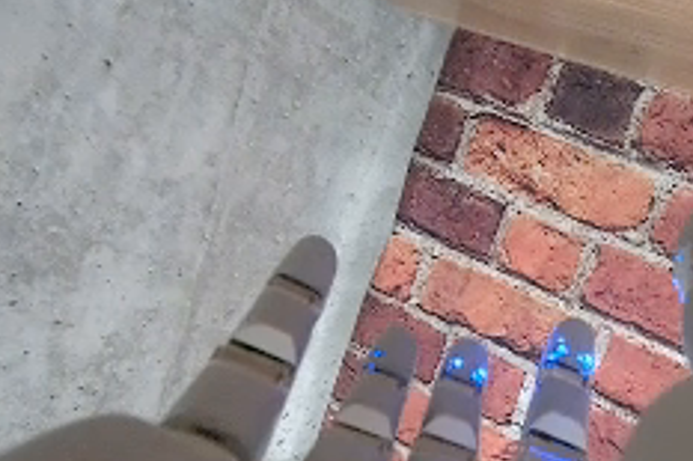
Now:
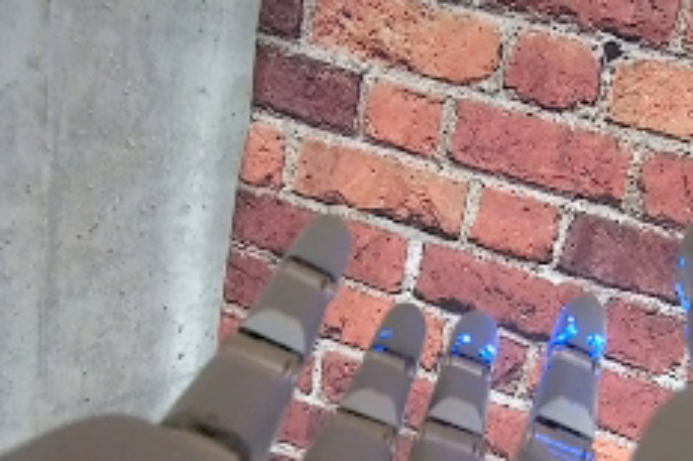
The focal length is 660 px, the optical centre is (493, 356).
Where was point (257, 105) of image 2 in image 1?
[400, 219]
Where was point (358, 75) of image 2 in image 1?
[502, 205]
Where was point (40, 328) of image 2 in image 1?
[160, 403]
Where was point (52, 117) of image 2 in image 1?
[215, 209]
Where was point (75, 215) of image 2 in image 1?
[215, 300]
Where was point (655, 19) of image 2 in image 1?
out of view
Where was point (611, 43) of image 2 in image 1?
out of view
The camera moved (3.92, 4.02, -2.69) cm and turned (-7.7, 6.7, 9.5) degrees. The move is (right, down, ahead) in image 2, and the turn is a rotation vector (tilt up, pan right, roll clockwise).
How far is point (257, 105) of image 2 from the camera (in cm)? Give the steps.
In image 1: (400, 219)
Lens distortion: small, but non-square pixels can throw off triangulation
Estimated depth ~ 68.8 cm
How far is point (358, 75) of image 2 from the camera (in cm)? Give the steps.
In image 1: (502, 205)
Lens distortion: small, but non-square pixels can throw off triangulation
Estimated depth ~ 65.6 cm
